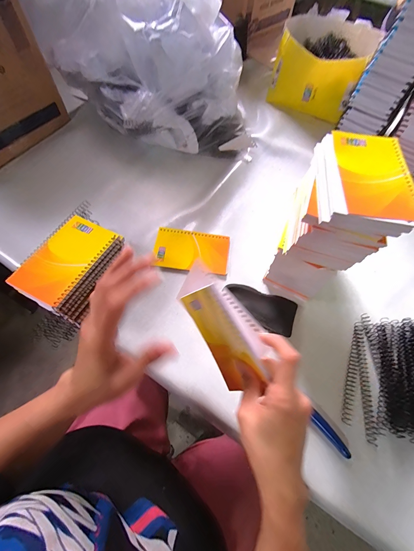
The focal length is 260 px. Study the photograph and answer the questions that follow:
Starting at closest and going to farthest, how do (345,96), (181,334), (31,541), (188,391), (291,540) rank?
(31,541) → (291,540) → (188,391) → (181,334) → (345,96)

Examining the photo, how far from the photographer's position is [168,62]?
48.4cm

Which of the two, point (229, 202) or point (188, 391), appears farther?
point (229, 202)

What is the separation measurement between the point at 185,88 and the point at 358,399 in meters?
0.611

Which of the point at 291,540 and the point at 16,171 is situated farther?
the point at 16,171

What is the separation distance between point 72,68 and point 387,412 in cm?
85.0

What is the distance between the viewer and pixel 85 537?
0.677 feet

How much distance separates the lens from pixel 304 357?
378 millimetres

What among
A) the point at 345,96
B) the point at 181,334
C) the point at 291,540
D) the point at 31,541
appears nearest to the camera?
the point at 31,541

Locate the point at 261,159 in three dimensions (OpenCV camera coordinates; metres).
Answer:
(0.124, -0.263, 0.580)

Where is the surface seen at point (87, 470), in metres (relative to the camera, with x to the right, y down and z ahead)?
(-0.162, 0.264, 0.344)

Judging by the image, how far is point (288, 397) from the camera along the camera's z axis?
225 mm

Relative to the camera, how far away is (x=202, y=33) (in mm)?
459

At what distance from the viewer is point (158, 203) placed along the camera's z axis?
50.5 cm

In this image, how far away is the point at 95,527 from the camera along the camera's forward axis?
218 millimetres

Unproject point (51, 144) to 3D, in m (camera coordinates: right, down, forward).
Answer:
(-0.351, -0.296, 0.577)

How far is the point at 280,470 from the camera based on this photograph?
0.219m

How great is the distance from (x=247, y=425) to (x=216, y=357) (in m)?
0.087

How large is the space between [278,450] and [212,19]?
2.150ft

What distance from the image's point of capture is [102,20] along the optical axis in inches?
19.05

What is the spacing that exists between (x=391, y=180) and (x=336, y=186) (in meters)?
0.065

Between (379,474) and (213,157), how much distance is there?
1.955 ft

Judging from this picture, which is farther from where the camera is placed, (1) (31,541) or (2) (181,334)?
(2) (181,334)
